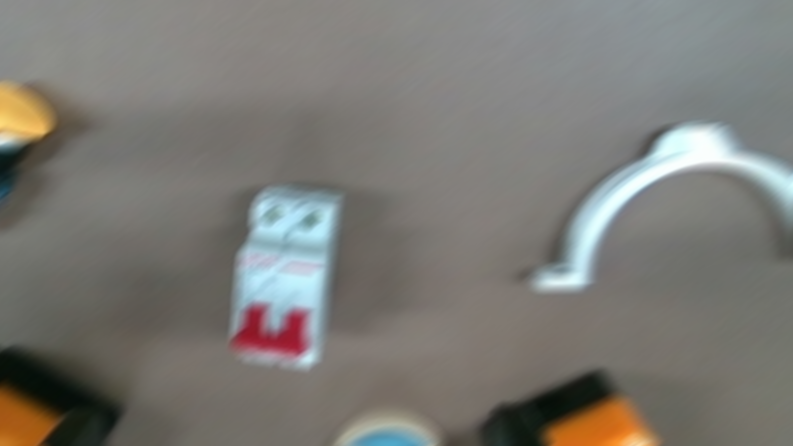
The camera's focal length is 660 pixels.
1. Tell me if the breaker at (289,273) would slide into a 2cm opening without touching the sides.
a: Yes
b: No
b
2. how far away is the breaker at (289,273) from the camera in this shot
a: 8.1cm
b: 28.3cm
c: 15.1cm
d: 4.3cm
b
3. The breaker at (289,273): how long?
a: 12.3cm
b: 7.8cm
b
